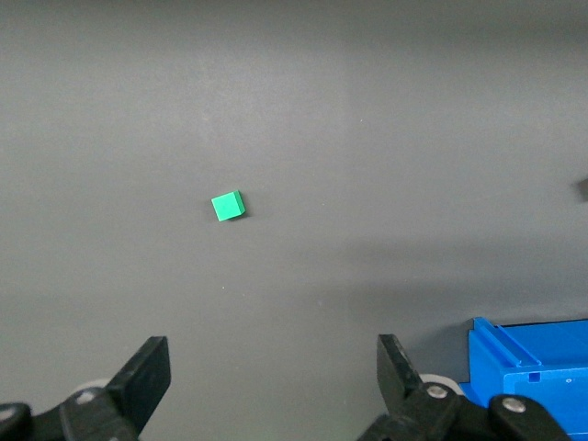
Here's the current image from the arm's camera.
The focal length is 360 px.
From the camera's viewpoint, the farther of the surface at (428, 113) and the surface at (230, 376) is the surface at (230, 376).
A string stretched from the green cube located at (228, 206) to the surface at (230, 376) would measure 30 cm.
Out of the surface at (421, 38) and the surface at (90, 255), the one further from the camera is the surface at (90, 255).
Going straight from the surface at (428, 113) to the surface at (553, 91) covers 18 cm.
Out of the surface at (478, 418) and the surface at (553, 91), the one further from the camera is the surface at (553, 91).
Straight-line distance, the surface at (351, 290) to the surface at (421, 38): 39 cm.
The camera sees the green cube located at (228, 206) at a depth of 52 cm.
